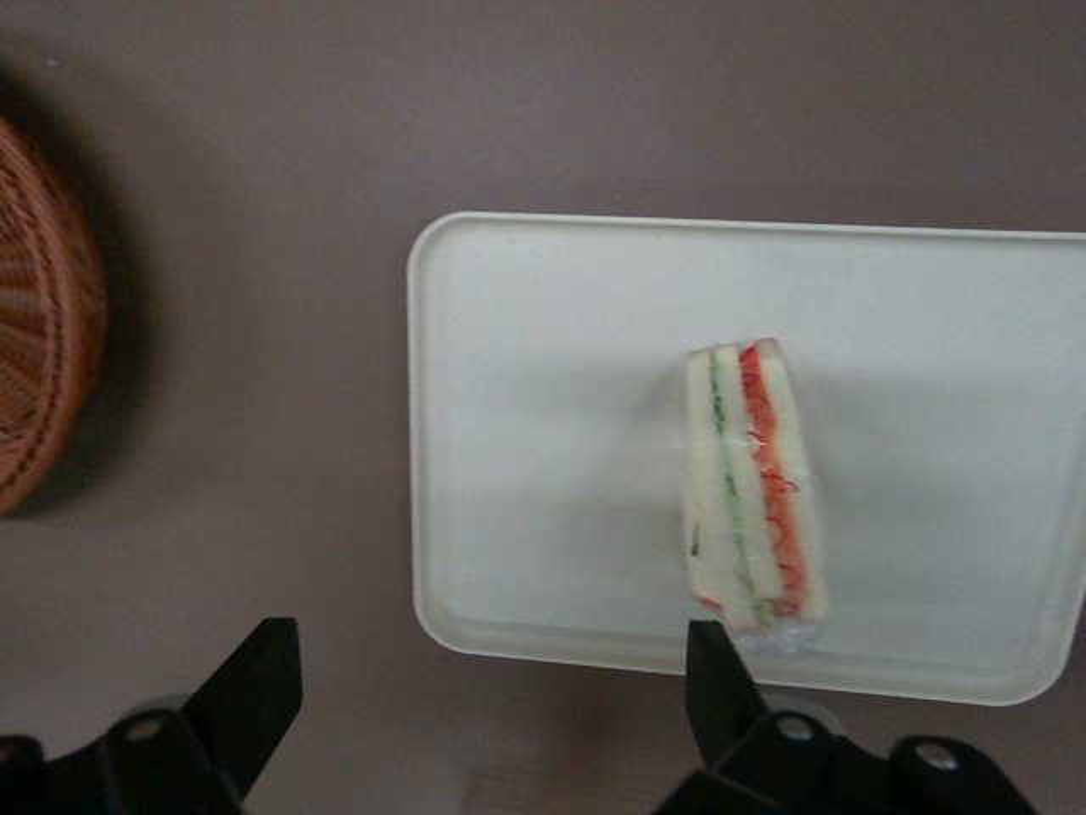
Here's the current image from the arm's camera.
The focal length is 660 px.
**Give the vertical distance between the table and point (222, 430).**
0.000 m

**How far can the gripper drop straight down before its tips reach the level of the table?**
0.220 m

